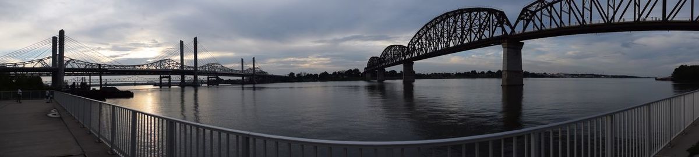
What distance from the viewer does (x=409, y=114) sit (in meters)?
26.1

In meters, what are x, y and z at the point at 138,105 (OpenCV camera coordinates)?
(-22.51, 2.89, 41.62)

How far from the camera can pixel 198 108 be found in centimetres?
3534

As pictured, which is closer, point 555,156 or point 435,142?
point 435,142

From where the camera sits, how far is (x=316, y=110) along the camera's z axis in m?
30.8

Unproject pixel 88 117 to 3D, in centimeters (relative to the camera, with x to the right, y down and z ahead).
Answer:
(-779, 116, 1165)

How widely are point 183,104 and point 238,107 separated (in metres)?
8.77

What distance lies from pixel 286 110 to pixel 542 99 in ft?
92.7

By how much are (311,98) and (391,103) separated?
15.4 metres

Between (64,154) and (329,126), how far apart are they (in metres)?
12.9

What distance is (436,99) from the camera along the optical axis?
4406cm

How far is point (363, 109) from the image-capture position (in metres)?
30.4

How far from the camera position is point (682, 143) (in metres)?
8.77

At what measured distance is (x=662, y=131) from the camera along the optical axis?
27.5 ft

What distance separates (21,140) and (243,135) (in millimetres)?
8624

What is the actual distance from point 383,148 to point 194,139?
12.5 metres

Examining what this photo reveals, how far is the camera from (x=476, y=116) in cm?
2419

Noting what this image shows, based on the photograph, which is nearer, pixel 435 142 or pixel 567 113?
pixel 435 142

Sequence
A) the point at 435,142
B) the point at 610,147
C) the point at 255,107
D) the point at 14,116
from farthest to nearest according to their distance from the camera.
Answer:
the point at 255,107 > the point at 14,116 > the point at 610,147 > the point at 435,142

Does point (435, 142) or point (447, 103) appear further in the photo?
point (447, 103)

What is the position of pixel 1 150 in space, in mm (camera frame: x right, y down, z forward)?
(-7492, 1561, 8406)

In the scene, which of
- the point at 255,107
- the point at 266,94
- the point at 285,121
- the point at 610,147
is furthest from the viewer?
the point at 266,94

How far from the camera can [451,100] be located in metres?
41.5
